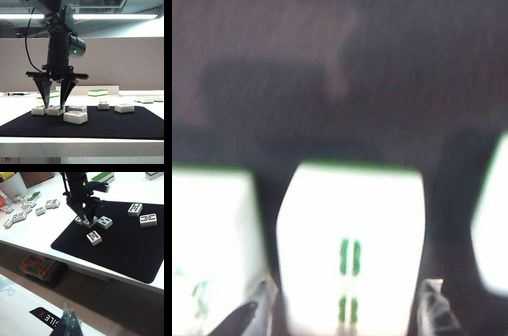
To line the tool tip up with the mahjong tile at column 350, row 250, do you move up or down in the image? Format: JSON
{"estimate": "up"}
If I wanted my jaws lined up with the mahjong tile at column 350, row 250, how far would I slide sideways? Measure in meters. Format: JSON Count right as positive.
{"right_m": 0.002}
